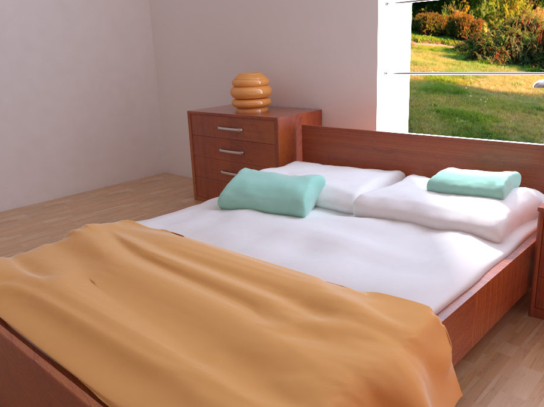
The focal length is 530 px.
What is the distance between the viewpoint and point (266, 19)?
11.2 feet

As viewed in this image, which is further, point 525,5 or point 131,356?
point 525,5

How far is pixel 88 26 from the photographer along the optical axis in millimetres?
3836

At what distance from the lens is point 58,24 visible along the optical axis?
12.0 feet

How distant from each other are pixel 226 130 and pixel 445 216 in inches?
66.5

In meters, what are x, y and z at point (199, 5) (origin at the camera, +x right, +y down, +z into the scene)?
(-0.52, -1.43, 3.79)

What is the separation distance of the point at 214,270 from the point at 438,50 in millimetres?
3775

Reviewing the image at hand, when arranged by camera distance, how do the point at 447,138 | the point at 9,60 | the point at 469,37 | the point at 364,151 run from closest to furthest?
the point at 447,138 → the point at 364,151 → the point at 9,60 → the point at 469,37

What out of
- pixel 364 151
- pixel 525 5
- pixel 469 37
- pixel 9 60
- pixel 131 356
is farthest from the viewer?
pixel 469 37

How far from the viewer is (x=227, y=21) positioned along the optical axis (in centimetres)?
364

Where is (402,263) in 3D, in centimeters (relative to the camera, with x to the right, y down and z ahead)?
(43, 20, 176)

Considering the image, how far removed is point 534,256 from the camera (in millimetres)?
1927

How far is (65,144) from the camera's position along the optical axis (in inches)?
152

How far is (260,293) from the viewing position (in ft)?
4.87

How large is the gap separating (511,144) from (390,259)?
942mm

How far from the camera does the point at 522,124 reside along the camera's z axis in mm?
4467

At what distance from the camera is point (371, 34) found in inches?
115

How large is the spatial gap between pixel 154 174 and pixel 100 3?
4.62ft

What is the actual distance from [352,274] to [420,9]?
3.72 m

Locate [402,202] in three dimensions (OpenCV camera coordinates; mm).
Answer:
(525, -5, 2142)

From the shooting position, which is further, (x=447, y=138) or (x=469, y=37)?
(x=469, y=37)

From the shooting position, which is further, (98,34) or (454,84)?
(454,84)

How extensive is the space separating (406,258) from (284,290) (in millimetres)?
516
